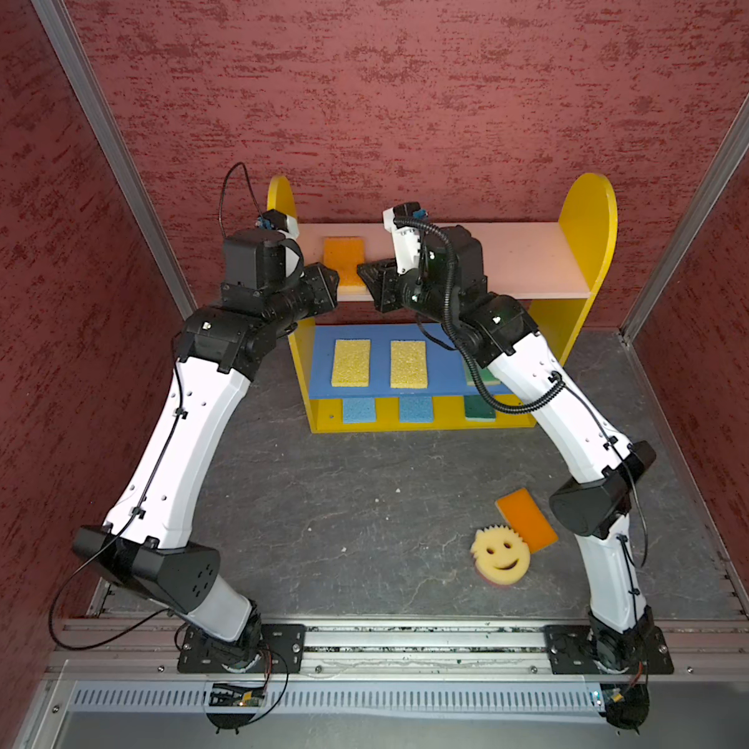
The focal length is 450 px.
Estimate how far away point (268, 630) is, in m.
0.77
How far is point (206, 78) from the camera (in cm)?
80.2
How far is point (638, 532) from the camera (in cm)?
89.6
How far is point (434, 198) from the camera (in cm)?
97.4
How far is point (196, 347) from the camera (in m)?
0.47
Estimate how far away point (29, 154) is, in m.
0.69
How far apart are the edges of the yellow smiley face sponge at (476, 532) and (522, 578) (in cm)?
10.8
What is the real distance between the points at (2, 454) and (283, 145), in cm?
69.9
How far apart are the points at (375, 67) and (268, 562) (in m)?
0.91
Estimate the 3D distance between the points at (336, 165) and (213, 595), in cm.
78.8
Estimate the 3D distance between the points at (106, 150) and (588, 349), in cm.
118.6
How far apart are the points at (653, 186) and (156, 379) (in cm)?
119.6
